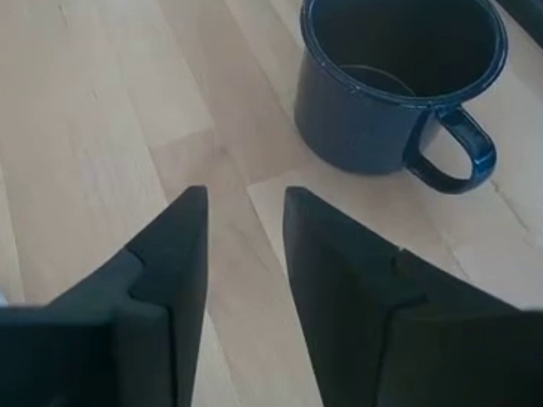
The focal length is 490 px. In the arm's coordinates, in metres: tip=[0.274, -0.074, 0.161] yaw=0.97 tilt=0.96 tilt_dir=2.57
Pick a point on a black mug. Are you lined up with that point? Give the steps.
Black mug: at (403, 29)
Where the gripper would land, going straight down: (235, 364)
Offset right in the picture ~ 0.110 m
Offset up in the picture ~ 0.179 m
Picture right, in the arm's axes = (cos(yaw), sin(yaw)) = (cos(0.97), sin(0.97)) = (0.565, 0.825)
Picture up, in the arm's axes = (-sin(yaw), cos(yaw)) = (-0.825, 0.565)
Move = offset right * picture right + offset up * picture up = 0.110 * (0.565, 0.825) + 0.179 * (-0.825, 0.565) = (-0.086, 0.192) m
New position = tip + move = (0.274, -0.074) + (-0.086, 0.192) = (0.188, 0.118) m
Length of the move = sqrt((-0.086)**2 + 0.192**2) = 0.210 m
Lined up (within 0.02 m)? 0.210 >= 0.02, so no
